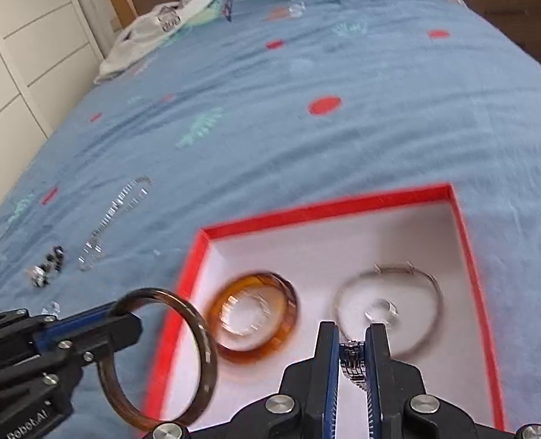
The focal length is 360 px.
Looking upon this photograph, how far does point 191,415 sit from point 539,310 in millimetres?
204

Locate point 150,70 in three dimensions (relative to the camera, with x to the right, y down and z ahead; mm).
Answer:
(-404, -470, 1058)

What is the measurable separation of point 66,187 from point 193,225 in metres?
0.40

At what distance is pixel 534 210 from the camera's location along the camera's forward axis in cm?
21.7

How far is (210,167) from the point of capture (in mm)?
437

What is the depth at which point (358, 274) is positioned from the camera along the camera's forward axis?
24.7 cm

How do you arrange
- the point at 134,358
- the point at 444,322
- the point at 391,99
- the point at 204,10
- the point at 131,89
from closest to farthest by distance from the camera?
1. the point at 444,322
2. the point at 134,358
3. the point at 391,99
4. the point at 131,89
5. the point at 204,10

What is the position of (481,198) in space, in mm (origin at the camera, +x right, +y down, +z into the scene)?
(160, -18, 245)

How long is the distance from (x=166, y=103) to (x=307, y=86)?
316 millimetres

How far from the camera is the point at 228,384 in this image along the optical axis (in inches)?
9.07

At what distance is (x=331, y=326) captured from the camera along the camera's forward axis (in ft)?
0.38

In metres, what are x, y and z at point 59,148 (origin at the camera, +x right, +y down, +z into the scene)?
(-0.602, -0.200, 0.884)

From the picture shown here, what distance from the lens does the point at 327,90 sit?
0.48m

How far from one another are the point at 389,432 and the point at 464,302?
157 mm

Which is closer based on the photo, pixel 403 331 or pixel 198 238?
pixel 403 331

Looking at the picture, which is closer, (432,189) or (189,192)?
(432,189)

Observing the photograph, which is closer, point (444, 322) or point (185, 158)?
point (444, 322)

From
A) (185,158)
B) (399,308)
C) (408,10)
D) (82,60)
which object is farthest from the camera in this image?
(82,60)

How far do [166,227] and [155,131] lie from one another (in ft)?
0.96

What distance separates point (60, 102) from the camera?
161.0 centimetres

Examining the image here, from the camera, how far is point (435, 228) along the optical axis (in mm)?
230

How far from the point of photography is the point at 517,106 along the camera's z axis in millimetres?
314

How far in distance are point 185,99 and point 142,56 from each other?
840mm
